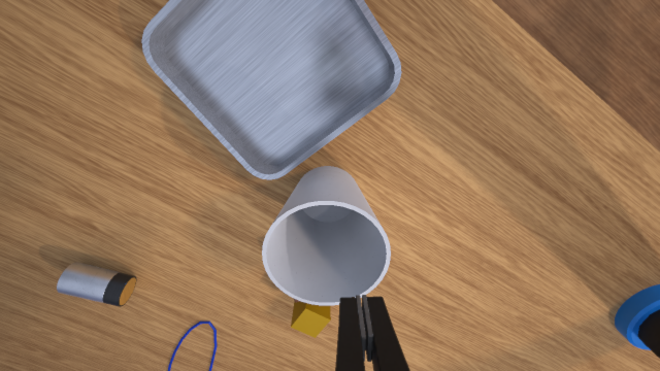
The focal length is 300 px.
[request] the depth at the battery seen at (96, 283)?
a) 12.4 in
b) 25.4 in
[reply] a) 12.4 in
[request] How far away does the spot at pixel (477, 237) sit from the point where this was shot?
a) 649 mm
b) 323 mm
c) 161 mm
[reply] b) 323 mm
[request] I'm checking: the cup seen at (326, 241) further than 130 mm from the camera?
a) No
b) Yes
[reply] b) Yes
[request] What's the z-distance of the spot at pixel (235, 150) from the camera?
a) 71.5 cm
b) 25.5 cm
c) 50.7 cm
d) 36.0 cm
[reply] b) 25.5 cm
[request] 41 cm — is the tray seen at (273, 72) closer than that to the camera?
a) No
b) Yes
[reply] b) Yes
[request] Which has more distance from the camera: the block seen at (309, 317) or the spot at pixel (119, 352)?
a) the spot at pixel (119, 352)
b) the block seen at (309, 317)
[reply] a) the spot at pixel (119, 352)
